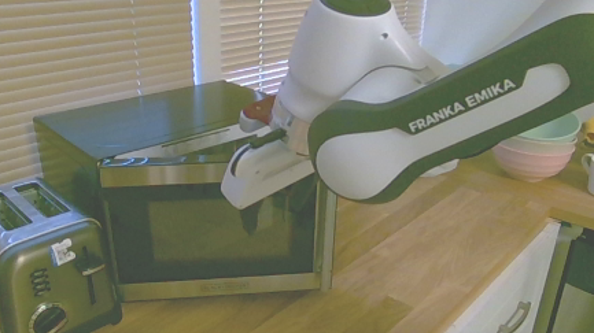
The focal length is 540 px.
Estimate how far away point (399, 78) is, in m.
0.496
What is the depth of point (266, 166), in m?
0.605
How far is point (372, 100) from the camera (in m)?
0.464
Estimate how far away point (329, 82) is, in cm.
53.4
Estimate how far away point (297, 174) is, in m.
0.675
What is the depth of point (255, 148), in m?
0.587
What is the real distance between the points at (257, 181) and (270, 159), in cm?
3.3
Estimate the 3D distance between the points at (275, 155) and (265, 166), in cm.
1.6
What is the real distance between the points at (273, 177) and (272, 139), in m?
0.058
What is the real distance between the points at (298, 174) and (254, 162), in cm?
10.0
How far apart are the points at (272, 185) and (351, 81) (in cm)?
17.3
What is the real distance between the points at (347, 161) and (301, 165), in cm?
20.6
